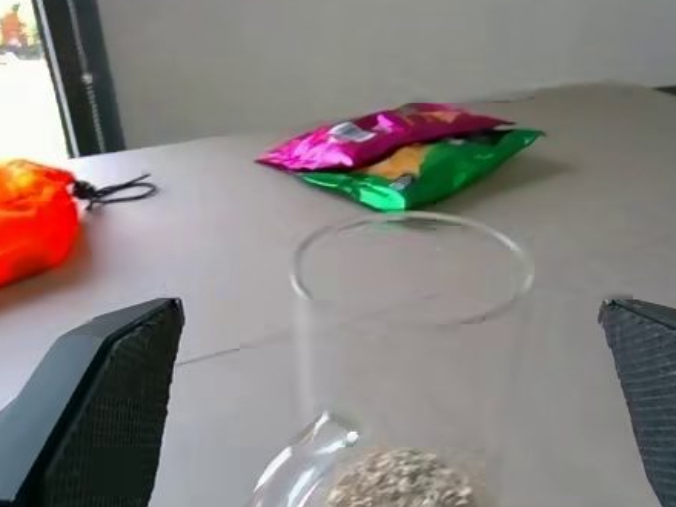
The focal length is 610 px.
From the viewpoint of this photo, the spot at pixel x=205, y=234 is 43.6cm away.
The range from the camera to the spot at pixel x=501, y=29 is 87.9cm.
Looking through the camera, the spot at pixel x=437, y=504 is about 20.1cm away.
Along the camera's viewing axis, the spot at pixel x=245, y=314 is 35.1cm out.
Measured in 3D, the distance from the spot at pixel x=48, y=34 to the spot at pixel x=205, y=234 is 54.4cm.
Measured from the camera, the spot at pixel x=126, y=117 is 81.7cm away.
